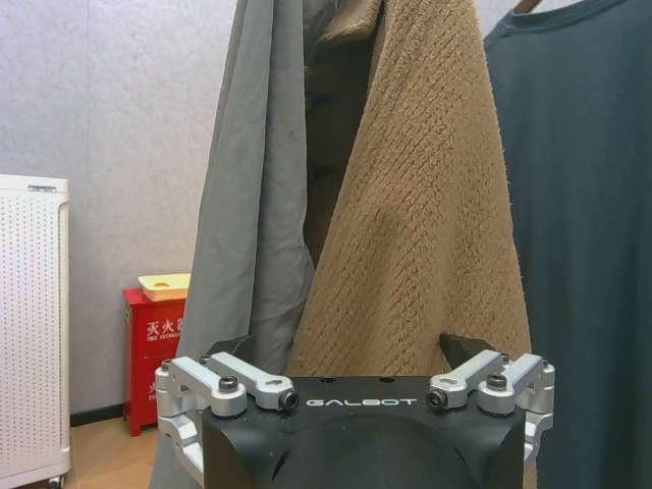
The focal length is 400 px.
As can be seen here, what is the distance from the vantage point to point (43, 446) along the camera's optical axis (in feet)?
3.560

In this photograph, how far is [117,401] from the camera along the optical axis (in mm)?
1507

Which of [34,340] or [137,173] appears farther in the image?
[137,173]

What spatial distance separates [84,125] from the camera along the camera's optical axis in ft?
4.440

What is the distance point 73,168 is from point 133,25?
54.4cm

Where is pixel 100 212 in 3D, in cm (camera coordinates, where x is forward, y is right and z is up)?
(142.2, -81.1, 13.6)

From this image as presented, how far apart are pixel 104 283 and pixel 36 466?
0.602 m

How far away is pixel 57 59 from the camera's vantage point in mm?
1288

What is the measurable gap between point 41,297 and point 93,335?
453mm

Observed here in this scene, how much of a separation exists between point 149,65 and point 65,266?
80.8cm

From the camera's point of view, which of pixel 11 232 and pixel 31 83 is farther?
pixel 31 83

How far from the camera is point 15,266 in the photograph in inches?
39.77

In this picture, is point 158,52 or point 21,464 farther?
point 158,52

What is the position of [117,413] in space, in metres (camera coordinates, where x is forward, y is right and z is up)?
(1.500, -0.792, -0.613)

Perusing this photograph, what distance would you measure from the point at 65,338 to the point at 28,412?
0.697 feet

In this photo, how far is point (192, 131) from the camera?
5.120 ft

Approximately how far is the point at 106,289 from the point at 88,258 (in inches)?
5.19

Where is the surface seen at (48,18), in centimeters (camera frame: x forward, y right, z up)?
(126.0, -88.5, 73.5)

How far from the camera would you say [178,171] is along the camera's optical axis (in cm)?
155.5

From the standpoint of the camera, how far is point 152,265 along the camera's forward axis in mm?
1539

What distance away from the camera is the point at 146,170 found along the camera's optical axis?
149.1 centimetres
